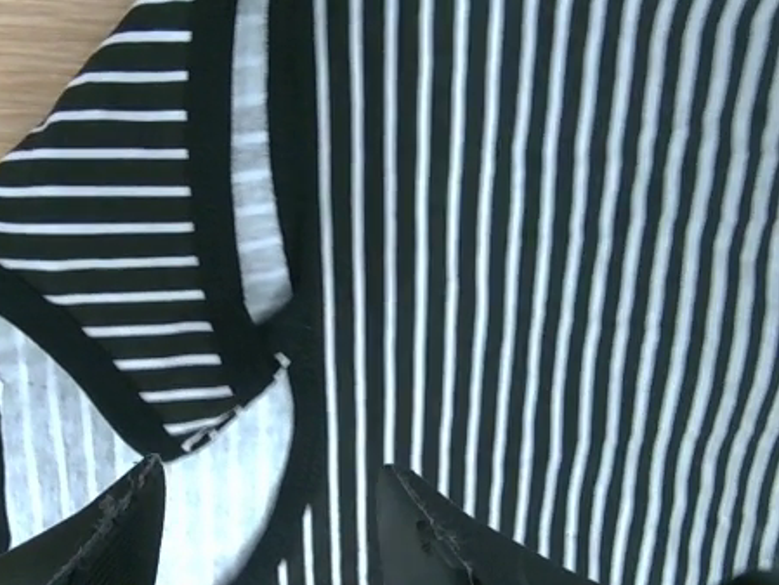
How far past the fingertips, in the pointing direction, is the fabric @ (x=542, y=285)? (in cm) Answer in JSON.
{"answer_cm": 8}

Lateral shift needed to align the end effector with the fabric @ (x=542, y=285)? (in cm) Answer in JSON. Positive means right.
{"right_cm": 8}

